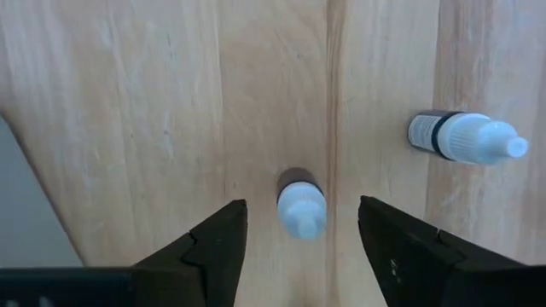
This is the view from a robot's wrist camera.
- In the camera view, does sliding the small white bottle at column 473, row 140 away from the small white-capped bottle at column 302, row 200 mean moving it left or right?
- Right
- If the small white-capped bottle at column 302, row 200 and the small white bottle at column 473, row 140 swapped places, which one would move rightward in the picture, the small white bottle at column 473, row 140 or the small white-capped bottle at column 302, row 200?
- The small white-capped bottle
- In top-left-origin pixel coordinates, would checking whether the y of the small white-capped bottle at column 302, row 200 is below the y of the small white bottle at column 473, row 140 numerically return true?
- No
